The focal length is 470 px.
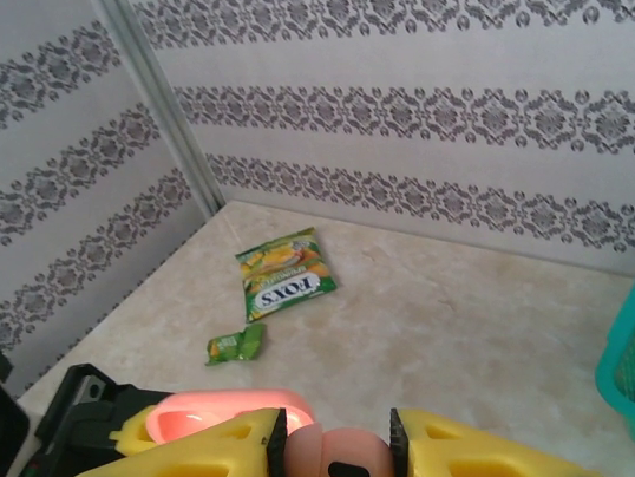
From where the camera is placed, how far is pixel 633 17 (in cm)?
39.8

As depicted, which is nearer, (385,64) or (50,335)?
(385,64)

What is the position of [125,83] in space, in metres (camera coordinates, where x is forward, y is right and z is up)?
(0.794, -0.319, 0.258)

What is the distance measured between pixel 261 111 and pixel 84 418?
24.27 inches

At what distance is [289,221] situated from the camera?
84.0 centimetres

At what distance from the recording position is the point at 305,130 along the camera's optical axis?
28.19 inches

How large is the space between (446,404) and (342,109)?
0.41m

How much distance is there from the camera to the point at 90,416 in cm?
19.0

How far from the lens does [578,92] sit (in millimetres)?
461

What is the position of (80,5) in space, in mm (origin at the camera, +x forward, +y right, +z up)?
(717, -353, 348)

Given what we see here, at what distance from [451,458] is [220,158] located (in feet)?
2.84

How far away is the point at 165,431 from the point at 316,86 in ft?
1.84

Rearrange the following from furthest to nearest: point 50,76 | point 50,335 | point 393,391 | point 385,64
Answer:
point 50,335 → point 50,76 → point 385,64 → point 393,391

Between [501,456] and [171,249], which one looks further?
[171,249]

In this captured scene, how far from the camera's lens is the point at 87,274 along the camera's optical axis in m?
0.80

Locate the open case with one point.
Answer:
(214,415)

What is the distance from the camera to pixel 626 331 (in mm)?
389

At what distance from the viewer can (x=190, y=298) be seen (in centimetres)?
75.3
